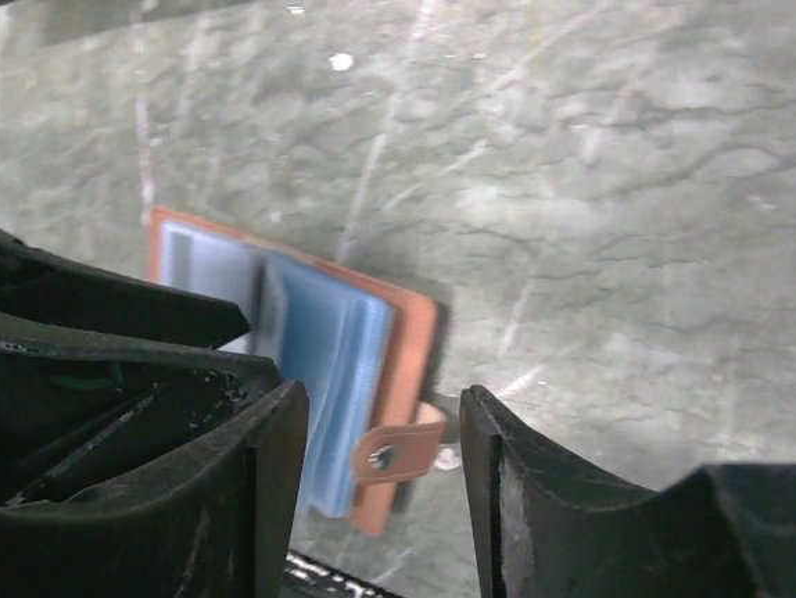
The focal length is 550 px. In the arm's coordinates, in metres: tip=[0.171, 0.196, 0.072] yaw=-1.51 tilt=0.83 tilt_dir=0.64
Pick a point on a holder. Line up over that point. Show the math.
Holder: pixel (408, 333)
Spot straight below the gripper: (481, 344)
Gap right in the image ≈ -0.027 m
Gap up in the image ≈ 0.003 m
Image right, in the arm's axes = (cos(yaw), sin(yaw)) = (cos(-1.51), sin(-1.51)) = (0.061, -0.998)
Image up, in the arm's axes = (-sin(yaw), cos(yaw)) = (0.998, 0.061)
Move = gap right · image right + gap up · image up = -0.027 · (0.061, -0.998) + 0.003 · (0.998, 0.061) = (0.001, 0.027) m
Target = tip + move = (0.171, 0.196) + (0.001, 0.027) = (0.172, 0.223) m
Distance to move = √(0.001² + 0.027²) = 0.027 m
Lined up already (within 0.02 m)? 0.027 ≥ 0.02, so no
